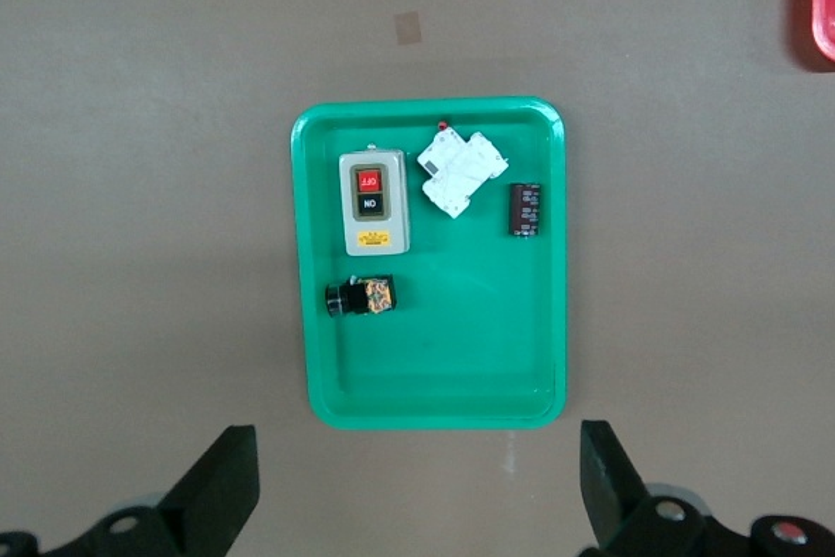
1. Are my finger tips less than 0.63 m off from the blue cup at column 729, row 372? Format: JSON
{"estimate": null}
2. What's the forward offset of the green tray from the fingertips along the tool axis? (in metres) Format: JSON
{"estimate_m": 0.411}
